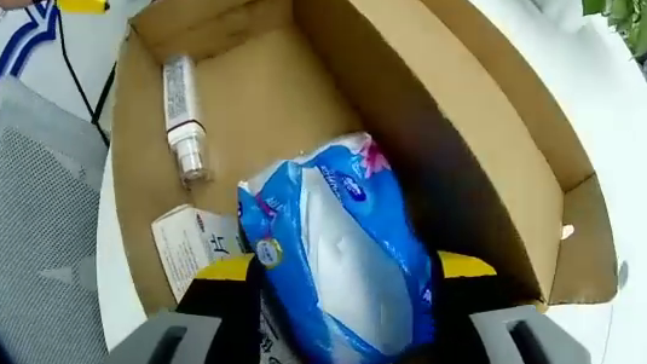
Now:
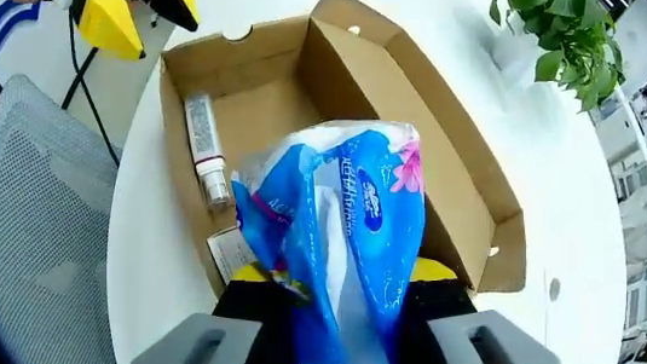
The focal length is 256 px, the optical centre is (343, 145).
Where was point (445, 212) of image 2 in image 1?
[500, 170]
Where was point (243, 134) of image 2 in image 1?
[230, 96]
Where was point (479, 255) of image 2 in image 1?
[548, 239]
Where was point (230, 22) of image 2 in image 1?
out of view
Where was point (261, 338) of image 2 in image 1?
on the gripper
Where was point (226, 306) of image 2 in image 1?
on the gripper
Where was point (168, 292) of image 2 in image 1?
hidden
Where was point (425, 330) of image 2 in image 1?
on the gripper
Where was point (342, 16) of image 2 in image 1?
out of view
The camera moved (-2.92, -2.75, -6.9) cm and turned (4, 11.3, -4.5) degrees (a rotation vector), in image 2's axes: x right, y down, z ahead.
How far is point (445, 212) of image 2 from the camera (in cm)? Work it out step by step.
In image 1: (500, 170)
Lens distortion: too large to triangulate
Depth by eye: about 18.1 cm
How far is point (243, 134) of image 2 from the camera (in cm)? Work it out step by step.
In image 1: (230, 96)
Lens distortion: too large to triangulate
Depth by eye: about 25.4 cm
